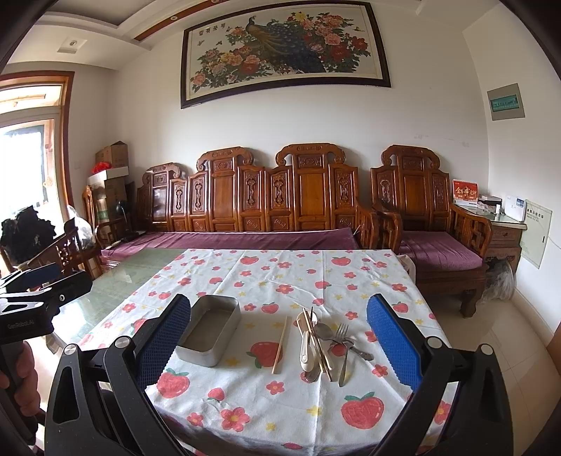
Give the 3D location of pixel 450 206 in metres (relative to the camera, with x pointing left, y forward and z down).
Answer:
(-1.342, 1.293, -0.241)

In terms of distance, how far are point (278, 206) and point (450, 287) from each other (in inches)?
51.46

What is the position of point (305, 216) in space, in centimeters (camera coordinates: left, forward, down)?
(-19.2, 159.2, -14.9)

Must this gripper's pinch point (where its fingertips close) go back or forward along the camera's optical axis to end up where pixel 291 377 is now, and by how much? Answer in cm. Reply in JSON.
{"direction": "forward", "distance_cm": 24.3}

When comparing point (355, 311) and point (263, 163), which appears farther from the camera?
point (263, 163)

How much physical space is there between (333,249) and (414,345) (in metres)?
1.195

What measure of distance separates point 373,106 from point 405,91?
13.69 inches

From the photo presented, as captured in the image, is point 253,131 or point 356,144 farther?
point 253,131

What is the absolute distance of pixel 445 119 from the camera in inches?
47.46

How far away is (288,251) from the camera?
3.207 ft

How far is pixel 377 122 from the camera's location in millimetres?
1376

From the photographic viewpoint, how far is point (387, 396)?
28.8cm

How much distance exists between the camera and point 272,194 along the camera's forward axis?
162.9cm

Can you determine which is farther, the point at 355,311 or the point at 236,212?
the point at 236,212

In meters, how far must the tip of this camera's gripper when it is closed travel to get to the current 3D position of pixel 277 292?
0.570

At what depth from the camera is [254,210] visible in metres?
1.666

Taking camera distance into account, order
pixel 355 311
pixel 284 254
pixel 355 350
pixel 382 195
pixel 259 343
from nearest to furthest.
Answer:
pixel 355 350, pixel 259 343, pixel 355 311, pixel 284 254, pixel 382 195

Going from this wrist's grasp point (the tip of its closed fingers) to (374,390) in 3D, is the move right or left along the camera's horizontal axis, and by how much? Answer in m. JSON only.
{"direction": "right", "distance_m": 0.183}

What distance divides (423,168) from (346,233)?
0.831 metres

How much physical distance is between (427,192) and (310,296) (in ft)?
4.503

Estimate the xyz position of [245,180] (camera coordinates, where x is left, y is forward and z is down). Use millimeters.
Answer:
(266, 1657, -444)

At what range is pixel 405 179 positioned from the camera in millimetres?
1397

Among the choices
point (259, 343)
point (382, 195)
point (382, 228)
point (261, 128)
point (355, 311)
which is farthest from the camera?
point (261, 128)

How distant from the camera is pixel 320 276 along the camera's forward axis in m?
0.757

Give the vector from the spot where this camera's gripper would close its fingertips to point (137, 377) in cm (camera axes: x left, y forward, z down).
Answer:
(5.4, -7.4, 1.7)

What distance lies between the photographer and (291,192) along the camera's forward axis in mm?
1595

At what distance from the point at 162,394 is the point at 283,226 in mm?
1409
